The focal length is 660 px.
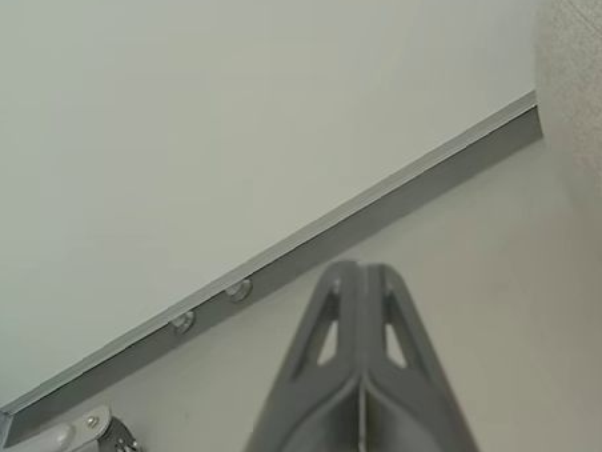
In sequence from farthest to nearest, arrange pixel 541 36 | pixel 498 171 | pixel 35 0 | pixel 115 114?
pixel 498 171, pixel 115 114, pixel 35 0, pixel 541 36

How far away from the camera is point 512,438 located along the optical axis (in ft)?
1.830

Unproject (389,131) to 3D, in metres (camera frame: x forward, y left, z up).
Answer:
(0.736, -0.101, 0.107)

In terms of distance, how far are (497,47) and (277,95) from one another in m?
0.239

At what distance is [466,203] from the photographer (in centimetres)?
77.9

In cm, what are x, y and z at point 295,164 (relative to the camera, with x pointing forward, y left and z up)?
(75.4, 0.6, 7.0)

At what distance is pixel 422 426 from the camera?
0.073 m

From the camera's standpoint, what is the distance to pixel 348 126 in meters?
0.728

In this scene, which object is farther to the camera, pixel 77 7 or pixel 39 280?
pixel 39 280

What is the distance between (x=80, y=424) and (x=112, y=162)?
1.115ft

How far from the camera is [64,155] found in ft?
2.372

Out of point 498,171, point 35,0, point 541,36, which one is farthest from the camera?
point 498,171

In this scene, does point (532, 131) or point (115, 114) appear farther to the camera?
point (532, 131)

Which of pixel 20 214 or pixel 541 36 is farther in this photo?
pixel 20 214

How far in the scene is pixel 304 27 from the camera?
0.658 meters

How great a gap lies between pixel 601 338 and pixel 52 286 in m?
0.636

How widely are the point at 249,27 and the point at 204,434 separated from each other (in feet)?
1.559

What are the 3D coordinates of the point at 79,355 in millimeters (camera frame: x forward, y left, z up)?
(910, 302, -178)

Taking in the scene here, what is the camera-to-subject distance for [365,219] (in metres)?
0.874

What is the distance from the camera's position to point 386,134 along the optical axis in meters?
0.738

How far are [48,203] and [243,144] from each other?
9.20 inches

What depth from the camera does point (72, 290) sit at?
838 mm

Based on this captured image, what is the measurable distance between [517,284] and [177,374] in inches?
19.05
